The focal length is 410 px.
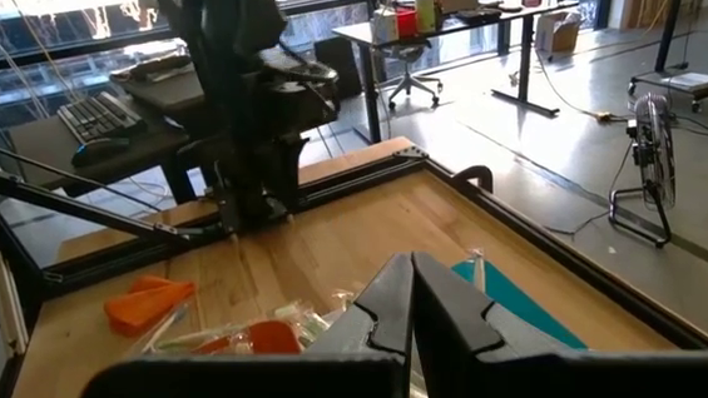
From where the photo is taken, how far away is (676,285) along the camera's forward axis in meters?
1.52

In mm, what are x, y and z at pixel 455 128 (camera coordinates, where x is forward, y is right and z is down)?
(3076, 783, -545)

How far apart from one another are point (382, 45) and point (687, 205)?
71.52 inches

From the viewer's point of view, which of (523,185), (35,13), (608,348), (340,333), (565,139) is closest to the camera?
(340,333)

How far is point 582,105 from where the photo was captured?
3063 mm

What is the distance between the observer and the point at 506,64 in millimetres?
4226

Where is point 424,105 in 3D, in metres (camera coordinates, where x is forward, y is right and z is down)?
(3.568, 0.627, -0.829)

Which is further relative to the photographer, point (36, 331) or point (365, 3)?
point (365, 3)

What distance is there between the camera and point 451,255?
62.7 centimetres

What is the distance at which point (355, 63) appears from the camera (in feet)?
11.95

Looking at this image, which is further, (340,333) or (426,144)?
(426,144)

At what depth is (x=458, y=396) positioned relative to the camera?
0.217 feet

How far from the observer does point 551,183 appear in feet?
7.46

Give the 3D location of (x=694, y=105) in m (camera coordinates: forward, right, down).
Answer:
(2.741, 2.449, -0.671)

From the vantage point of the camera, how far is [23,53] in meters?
3.04

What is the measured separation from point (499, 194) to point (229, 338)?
6.718 ft

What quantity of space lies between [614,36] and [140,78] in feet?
17.30

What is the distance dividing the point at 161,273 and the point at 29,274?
0.18 metres

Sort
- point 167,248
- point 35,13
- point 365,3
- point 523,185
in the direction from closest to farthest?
point 167,248 < point 523,185 < point 35,13 < point 365,3

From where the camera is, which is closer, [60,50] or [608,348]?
[608,348]

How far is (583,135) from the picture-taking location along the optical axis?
2.70 m

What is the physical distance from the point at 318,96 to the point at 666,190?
185.9 centimetres

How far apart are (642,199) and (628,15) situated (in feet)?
11.97
